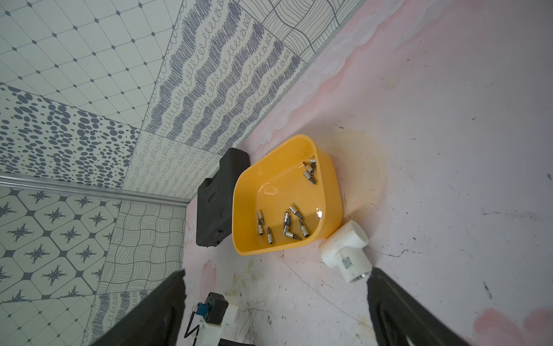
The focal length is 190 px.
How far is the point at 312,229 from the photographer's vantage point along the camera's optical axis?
33.0 centimetres

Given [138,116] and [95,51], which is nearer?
[95,51]

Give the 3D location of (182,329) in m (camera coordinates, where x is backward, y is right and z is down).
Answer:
(-0.641, -0.304, 0.496)

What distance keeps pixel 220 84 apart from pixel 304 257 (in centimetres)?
41.7

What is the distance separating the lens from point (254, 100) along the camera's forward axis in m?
0.54

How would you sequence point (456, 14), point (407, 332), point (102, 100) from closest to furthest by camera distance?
point (407, 332)
point (456, 14)
point (102, 100)

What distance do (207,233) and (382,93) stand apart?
487 mm

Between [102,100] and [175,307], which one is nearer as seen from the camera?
[175,307]

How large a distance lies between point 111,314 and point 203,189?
496 mm

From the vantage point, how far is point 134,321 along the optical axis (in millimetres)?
65

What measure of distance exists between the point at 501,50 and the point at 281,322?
0.45 meters

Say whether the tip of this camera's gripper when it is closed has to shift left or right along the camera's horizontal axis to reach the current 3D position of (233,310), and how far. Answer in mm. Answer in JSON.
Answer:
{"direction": "left", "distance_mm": 66}

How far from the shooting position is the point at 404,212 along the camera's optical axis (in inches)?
9.30

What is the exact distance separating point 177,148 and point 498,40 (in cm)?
71.7

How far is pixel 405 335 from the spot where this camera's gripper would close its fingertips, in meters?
0.05

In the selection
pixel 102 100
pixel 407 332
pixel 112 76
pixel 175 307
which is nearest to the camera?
pixel 407 332

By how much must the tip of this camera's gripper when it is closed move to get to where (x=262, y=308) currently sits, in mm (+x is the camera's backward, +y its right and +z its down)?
(-292, -24, 209)

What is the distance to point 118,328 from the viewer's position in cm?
6.3

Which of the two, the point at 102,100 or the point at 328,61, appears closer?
the point at 328,61

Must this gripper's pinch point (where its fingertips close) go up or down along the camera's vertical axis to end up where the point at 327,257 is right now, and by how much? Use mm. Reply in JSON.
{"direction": "down", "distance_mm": 62}

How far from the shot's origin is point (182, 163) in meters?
0.71

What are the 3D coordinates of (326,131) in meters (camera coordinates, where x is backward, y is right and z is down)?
(-0.360, 0.098, -0.065)

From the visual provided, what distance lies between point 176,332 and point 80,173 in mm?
852

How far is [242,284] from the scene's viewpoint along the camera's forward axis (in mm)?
455

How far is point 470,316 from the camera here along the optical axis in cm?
17.9

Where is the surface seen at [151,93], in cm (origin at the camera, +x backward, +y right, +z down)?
(-47.9, -30.5, -17.3)

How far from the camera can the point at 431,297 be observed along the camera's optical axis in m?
0.20
